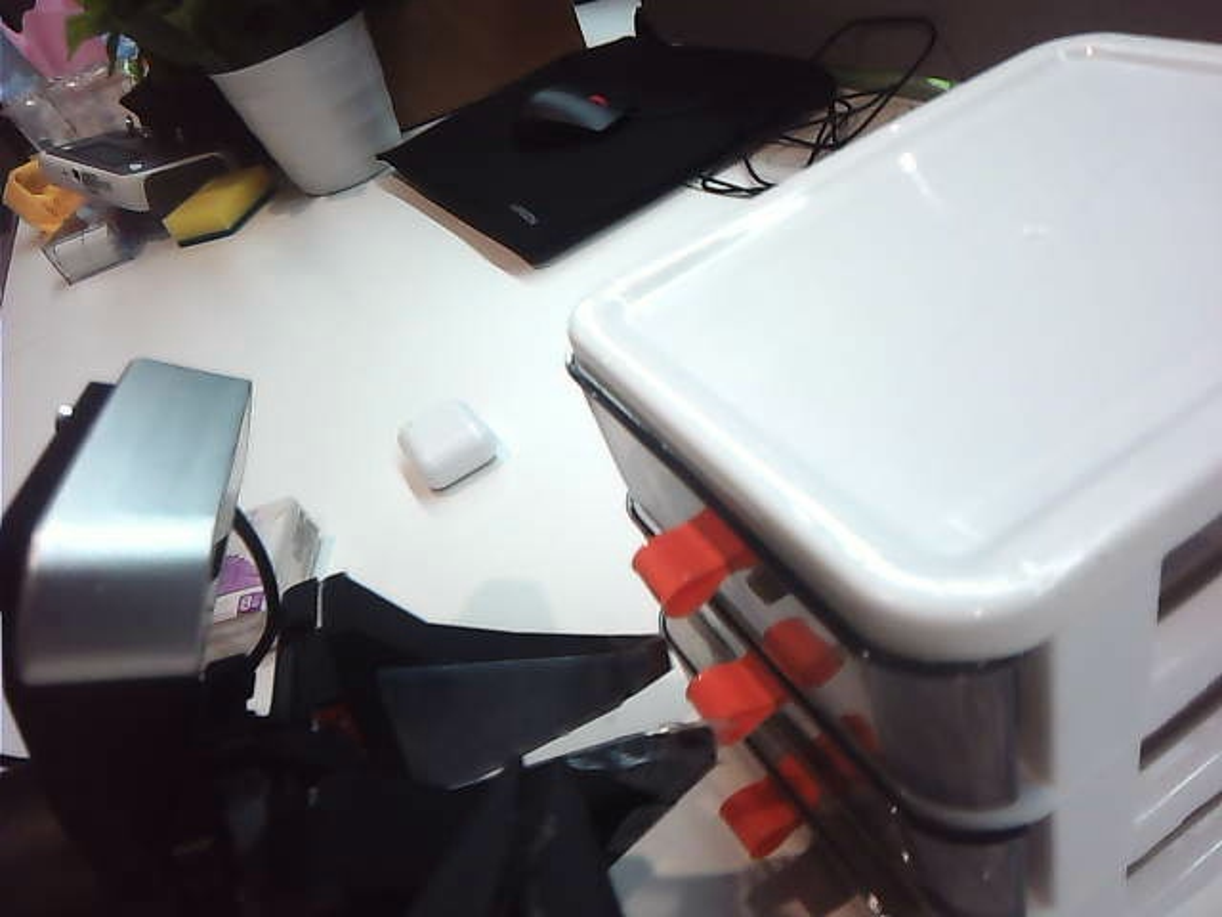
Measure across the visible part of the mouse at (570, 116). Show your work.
Actual span ≈ 4.4 cm
Edge pixels: (570, 88), (570, 140)
Span in pixels = 140 - 88 = 52 px
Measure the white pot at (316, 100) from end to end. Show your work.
Actual span ≈ 13.0 cm
Edge pixels: (261, 139), (384, 87)
Span in pixels = √((384 - 261)² + (139 - 87)²) = 134 px
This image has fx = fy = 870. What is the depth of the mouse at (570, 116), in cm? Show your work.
Distance from the camera = focal length · actual span / span in pixels = 870 · 4.4 / 52 = 73.6 cm
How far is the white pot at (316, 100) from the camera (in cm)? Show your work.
Distance from the camera = focal length · actual span / span in pixels = 870 · 13.0 / 134 = 84.4 cm
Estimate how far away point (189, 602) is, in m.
0.132
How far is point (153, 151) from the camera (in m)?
0.953
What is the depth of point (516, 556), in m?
0.387
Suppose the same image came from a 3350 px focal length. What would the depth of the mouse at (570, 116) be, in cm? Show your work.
Distance from the camera = focal length · actual span / span in pixels = 3350 · 4.4 / 52 = 283.5 cm
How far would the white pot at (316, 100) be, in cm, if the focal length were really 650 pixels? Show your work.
Distance from the camera = focal length · actual span / span in pixels = 650 · 13.0 / 134 = 63.1 cm
